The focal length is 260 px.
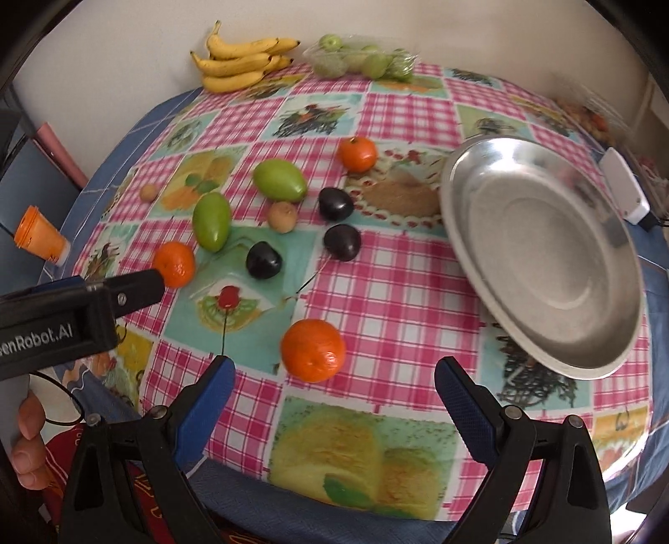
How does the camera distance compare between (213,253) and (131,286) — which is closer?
(131,286)

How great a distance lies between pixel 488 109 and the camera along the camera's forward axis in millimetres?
247

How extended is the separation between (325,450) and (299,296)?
0.104m

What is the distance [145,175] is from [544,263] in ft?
1.716

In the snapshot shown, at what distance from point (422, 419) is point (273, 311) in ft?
0.403

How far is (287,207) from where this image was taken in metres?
0.189

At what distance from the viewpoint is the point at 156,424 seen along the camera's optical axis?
57 mm

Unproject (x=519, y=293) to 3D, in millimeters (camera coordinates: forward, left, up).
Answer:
(154, -139, -4)

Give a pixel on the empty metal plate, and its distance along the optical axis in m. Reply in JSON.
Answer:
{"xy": [543, 251], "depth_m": 0.164}

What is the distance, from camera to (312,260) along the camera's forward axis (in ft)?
0.624

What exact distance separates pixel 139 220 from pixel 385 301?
31.2 cm

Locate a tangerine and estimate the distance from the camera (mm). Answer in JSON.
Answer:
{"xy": [313, 351], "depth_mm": 131}

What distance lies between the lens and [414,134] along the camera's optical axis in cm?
23.6

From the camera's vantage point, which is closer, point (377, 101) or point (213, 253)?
point (213, 253)

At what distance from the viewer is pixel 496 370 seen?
0.138 m

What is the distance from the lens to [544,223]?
0.568 ft

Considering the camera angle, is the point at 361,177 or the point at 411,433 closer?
the point at 411,433

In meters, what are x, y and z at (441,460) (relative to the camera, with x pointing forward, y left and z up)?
(0.119, -0.065, -0.104)

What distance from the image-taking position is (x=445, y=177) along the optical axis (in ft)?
0.543
